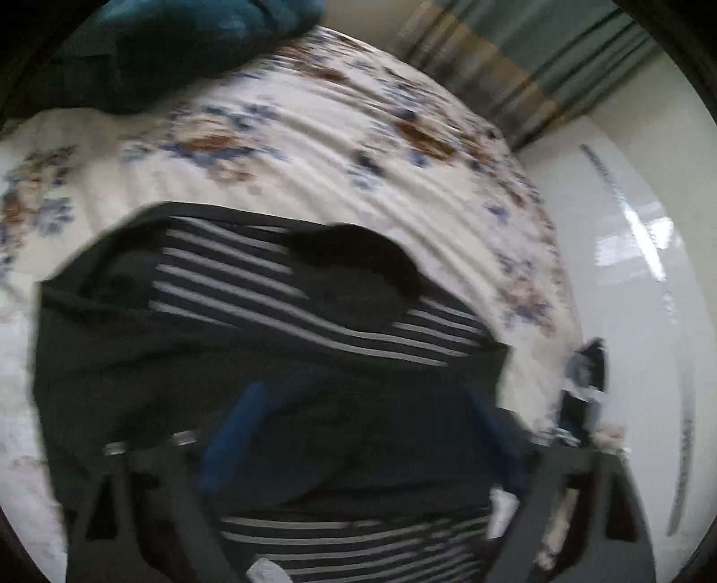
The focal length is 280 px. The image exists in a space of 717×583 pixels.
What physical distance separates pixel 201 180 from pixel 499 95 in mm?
1166

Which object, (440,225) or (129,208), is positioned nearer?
(129,208)

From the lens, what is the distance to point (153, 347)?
0.551 feet

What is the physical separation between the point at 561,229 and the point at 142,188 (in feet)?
3.37

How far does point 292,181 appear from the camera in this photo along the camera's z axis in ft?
1.00

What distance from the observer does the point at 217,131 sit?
0.28 metres

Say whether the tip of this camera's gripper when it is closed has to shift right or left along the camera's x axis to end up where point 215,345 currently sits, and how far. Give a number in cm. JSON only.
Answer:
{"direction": "left", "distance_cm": 11.0}

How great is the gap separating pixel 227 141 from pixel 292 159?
0.09 m

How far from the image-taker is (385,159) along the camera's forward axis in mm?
389

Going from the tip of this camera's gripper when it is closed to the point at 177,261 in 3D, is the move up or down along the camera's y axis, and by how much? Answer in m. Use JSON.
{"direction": "up", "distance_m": 0.076}

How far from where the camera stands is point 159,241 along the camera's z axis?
205mm

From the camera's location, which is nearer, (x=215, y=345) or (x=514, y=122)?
(x=215, y=345)

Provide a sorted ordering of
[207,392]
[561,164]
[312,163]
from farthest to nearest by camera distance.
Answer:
[561,164] → [312,163] → [207,392]

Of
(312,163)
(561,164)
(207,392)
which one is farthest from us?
(561,164)

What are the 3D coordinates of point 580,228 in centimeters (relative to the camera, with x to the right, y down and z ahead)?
(70.6, -24.6, 62.9)

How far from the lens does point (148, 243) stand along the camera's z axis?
199mm

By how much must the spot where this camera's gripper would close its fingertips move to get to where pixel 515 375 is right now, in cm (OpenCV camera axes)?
(24.9, 7.3, 24.2)

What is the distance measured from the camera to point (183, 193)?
0.23 metres

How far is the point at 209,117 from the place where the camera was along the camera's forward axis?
27.8 centimetres

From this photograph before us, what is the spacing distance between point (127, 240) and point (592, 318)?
3.014ft

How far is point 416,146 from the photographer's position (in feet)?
1.43

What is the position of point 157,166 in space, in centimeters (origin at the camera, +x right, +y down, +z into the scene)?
(-22.8, -16.1, 22.5)

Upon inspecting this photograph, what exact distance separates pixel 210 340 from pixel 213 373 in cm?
2.7

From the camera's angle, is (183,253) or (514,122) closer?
(183,253)

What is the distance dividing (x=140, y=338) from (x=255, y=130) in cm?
30.3

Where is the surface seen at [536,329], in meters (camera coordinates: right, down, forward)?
(0.331, 0.042, 0.429)

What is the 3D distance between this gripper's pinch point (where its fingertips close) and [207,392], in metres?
0.12
